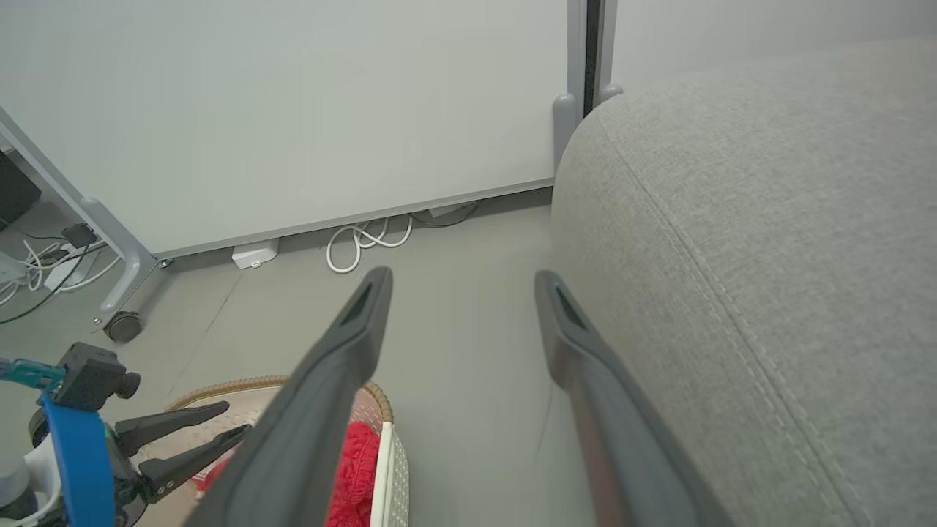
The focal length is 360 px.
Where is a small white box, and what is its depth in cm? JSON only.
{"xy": [255, 255], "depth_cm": 81.0}
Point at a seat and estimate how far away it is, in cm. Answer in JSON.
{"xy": [768, 220], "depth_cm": 17.3}
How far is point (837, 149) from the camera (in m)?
0.19
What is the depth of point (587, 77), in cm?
60.4
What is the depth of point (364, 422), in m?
0.43
